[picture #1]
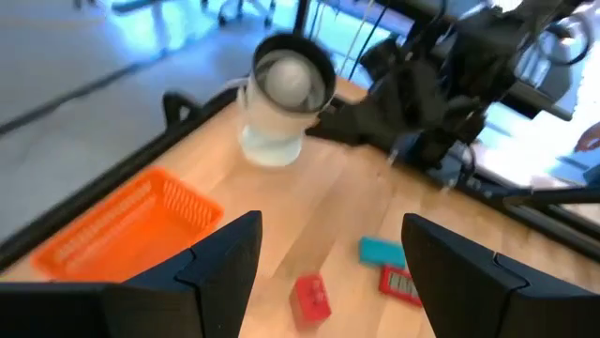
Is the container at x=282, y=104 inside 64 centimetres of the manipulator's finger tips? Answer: yes
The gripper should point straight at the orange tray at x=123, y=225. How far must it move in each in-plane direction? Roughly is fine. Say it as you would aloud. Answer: left by twenty-two centimetres, down by thirteen centimetres
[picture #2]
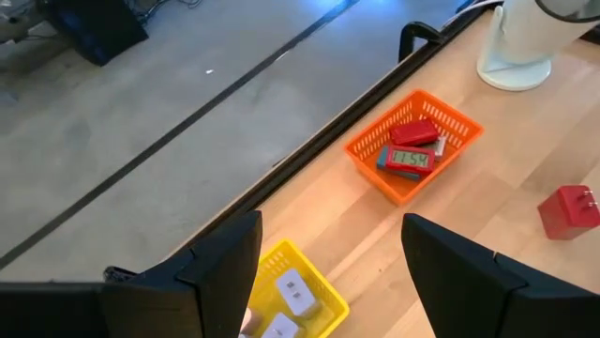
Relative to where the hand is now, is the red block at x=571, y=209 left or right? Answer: right
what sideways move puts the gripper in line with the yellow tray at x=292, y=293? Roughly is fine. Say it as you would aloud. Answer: left by two centimetres
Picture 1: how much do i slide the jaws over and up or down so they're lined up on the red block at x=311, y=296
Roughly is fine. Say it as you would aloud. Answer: left by zero centimetres, down by seventeen centimetres
